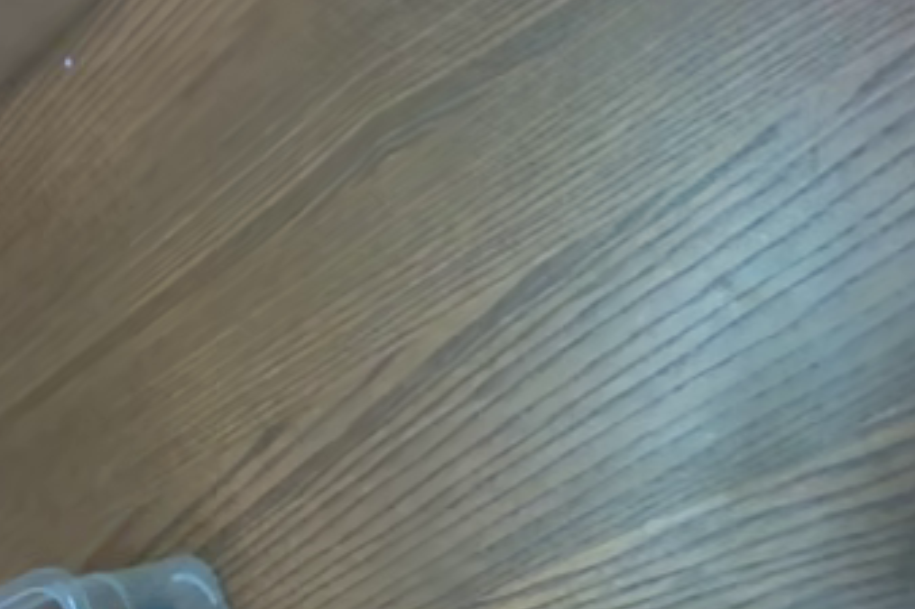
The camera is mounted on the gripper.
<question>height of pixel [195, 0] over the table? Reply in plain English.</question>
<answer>Measured up from the table, pixel [195, 0] is at 0mm.</answer>
